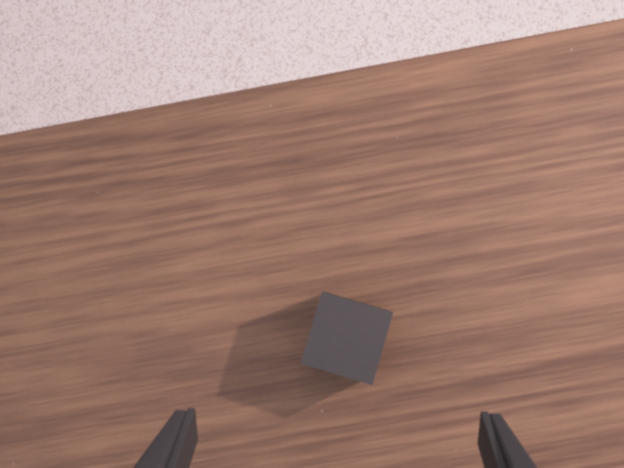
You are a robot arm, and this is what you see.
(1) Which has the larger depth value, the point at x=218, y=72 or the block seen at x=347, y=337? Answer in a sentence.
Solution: From the camera's viewpoint, the farther of the point at x=218, y=72 and the block seen at x=347, y=337 is the point at x=218, y=72.
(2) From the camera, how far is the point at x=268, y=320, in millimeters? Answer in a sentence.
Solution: The estimated depth of the point at x=268, y=320 from the camera is 403 mm.
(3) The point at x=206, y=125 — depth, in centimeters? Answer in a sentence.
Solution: Relative to the camera, the point at x=206, y=125 sits at a depth of 41.9 cm.
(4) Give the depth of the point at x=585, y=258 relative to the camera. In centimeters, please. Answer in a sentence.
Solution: The camera is separated from the point at x=585, y=258 by 39.0 cm.
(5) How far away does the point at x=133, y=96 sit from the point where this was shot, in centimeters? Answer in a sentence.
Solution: The point at x=133, y=96 appears at a camera distance of 137.7 cm.
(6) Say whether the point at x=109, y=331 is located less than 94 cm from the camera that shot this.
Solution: yep
